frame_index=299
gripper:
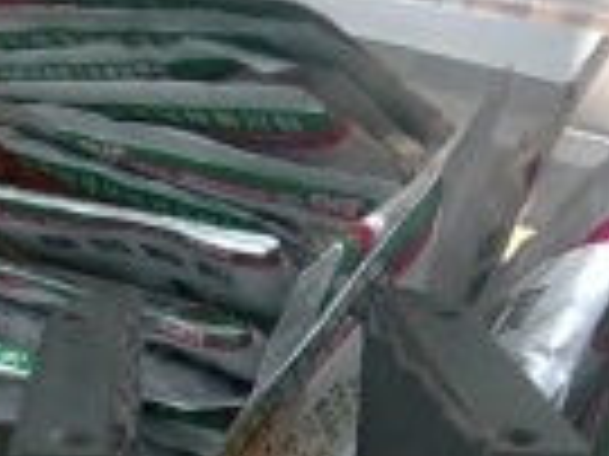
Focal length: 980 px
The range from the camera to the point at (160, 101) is 14.5cm.
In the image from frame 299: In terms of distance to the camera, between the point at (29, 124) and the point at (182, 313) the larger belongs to the point at (29, 124).
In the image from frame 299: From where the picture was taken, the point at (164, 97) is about 14.4cm away.
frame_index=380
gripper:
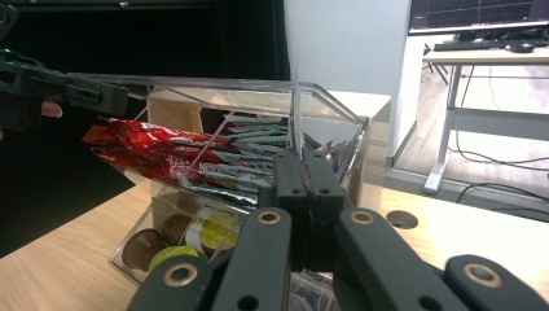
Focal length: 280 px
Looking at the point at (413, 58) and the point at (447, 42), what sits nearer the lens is the point at (447, 42).
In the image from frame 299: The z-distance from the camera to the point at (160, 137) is 14.8cm.
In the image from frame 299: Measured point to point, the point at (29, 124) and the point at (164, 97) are 2.5cm apart.
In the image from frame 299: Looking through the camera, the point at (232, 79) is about 14.0cm away.
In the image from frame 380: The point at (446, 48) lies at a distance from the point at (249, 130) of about 154.8cm.
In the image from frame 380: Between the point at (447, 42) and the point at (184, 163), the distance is 180.7cm.
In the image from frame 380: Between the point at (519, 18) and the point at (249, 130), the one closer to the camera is the point at (249, 130).
